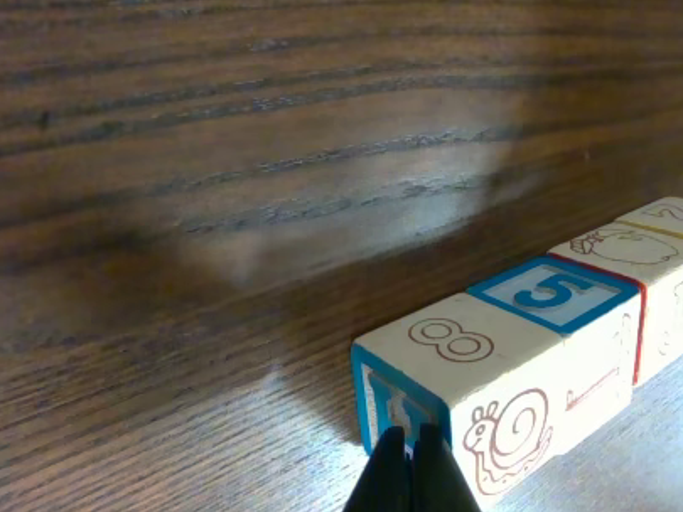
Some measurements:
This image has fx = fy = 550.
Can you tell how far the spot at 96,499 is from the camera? Roughly 95 millimetres from the viewpoint.
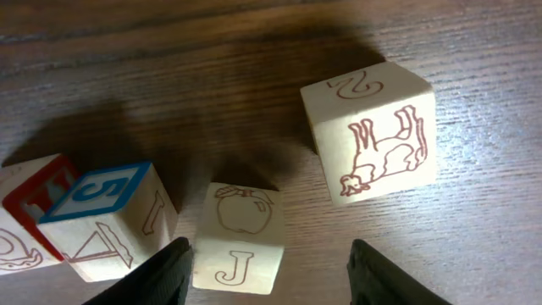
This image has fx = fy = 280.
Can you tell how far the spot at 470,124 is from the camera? Roughly 103 millimetres from the viewpoint.
